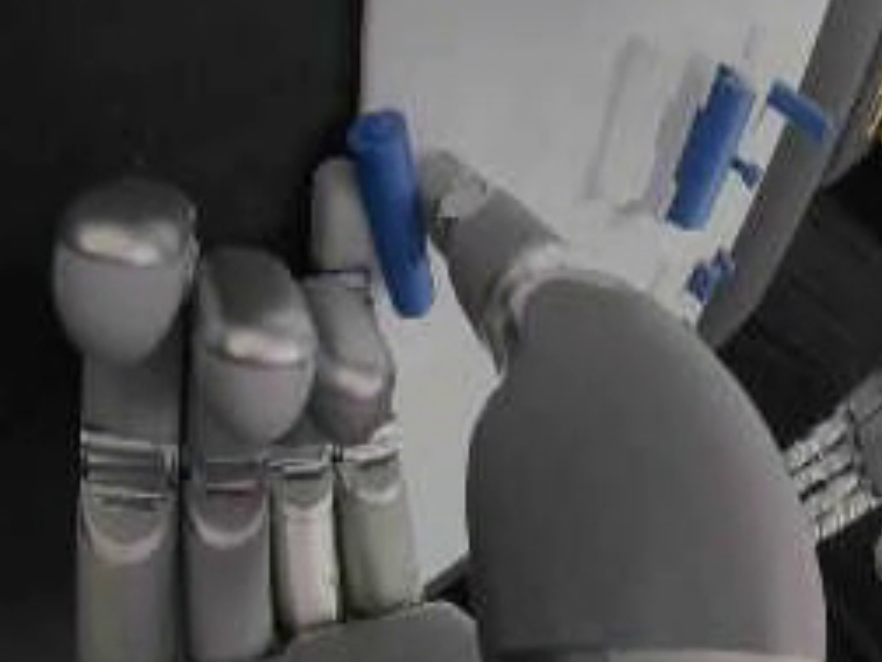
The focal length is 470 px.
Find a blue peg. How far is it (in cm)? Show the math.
Pixel: (393, 211)
Edge pixels: (370, 112), (421, 316)
Apparent span = √((421 − 370)² + (316 − 112)²) = 210 px
Physical span ≈ 5.5 cm
Distance from the camera = focal length × physical span / apparent span = 470 × 5.5 / 210 = 12.3 cm
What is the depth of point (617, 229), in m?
0.222
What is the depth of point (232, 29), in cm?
9.4
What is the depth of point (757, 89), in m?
0.232
